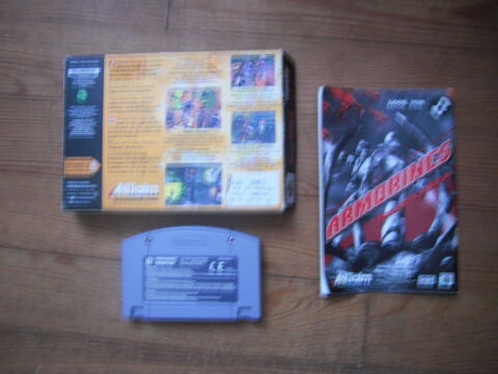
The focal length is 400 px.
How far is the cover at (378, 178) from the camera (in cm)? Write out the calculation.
Endpoints: (386, 89), (389, 291)
True size ≈ 17.1 cm
Size in the image = √((389 − 386)² + (291 − 89)²) = 202 px
Distance = focal length × true size ÷ size in the image = 400 × 17.1 ÷ 202 = 33.9 cm
